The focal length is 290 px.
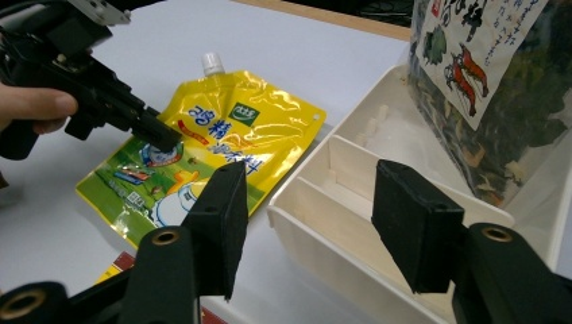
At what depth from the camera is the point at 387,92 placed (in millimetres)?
302

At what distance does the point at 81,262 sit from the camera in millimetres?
250

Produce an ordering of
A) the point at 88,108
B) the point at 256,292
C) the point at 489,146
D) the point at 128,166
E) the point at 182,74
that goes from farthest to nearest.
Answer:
the point at 182,74
the point at 128,166
the point at 88,108
the point at 256,292
the point at 489,146

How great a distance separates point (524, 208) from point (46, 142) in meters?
0.470

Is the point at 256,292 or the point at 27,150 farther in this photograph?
the point at 27,150

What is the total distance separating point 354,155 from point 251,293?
13.0 centimetres

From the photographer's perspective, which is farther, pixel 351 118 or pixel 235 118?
pixel 235 118

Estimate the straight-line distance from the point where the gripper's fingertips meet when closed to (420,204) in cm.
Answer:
4.6

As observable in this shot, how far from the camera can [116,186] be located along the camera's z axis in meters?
0.270

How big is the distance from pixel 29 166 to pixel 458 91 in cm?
42.9

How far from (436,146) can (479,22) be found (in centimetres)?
14.5

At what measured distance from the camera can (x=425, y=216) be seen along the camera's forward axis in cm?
7.2

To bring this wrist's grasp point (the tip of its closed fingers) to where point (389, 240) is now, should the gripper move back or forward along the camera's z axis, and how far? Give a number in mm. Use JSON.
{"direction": "back", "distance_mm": 20}

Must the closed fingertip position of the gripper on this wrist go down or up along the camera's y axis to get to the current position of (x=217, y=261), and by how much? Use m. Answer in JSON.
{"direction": "down", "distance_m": 0.019}

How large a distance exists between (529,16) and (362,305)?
181 millimetres

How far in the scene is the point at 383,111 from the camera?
0.306 metres

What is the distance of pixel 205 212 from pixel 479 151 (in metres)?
0.184

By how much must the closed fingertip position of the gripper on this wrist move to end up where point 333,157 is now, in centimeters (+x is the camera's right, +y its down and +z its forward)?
(3.1, -1.1, 13.1)

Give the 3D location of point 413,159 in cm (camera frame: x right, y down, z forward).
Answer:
(12.3, -0.2, 28.1)

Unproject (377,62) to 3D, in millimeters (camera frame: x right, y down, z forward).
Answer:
(122, -132, 389)

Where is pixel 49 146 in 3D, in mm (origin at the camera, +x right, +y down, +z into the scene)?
(-282, -19, 347)

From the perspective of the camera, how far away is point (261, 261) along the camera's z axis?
0.772ft

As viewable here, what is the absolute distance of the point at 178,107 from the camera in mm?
301

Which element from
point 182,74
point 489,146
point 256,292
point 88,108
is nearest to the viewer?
point 489,146

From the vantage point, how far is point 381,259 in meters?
0.207

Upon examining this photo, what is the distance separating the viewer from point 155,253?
62 mm

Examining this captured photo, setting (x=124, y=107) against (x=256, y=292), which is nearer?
(x=256, y=292)
